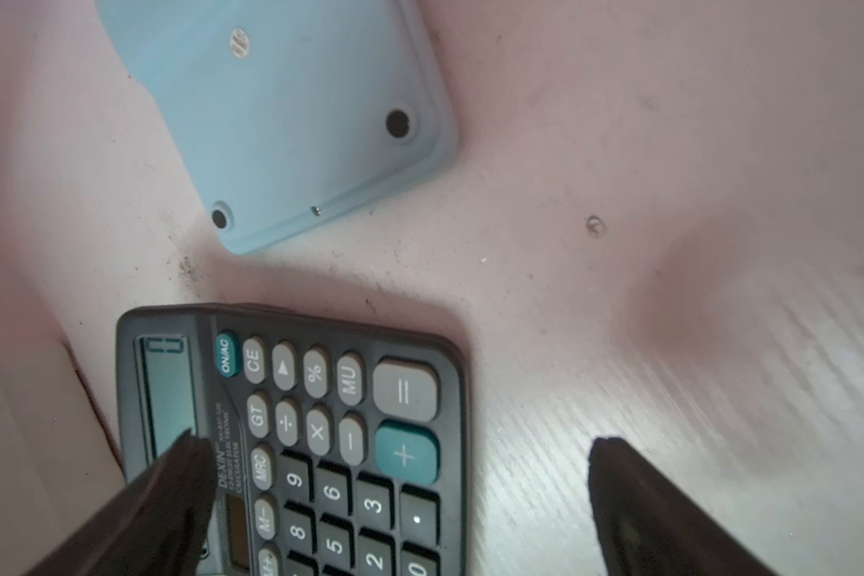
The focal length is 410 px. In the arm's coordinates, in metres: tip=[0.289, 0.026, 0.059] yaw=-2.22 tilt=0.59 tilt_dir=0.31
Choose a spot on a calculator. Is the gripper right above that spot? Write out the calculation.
Calculator: pixel (328, 408)
Where the gripper would land: (485, 367)
Offset right in the picture ~ -0.056 m
Offset up in the picture ~ -0.022 m
Picture right, in the arm's axes = (cos(yaw), sin(yaw)) = (cos(-2.22), sin(-2.22)) = (-0.605, -0.797)
Picture up, in the arm's axes = (-sin(yaw), cos(yaw)) = (0.797, -0.605)
Move = offset right * picture right + offset up * picture up = -0.056 * (-0.605, -0.797) + (-0.022) * (0.797, -0.605) = (0.016, 0.058) m
Goal = tip + move = (0.289, 0.026) + (0.016, 0.058) = (0.305, 0.084) m
Distance to move = sqrt(0.016**2 + 0.058**2) = 0.060 m
Lined up (within 0.02 m)? 0.060 >= 0.02, so no
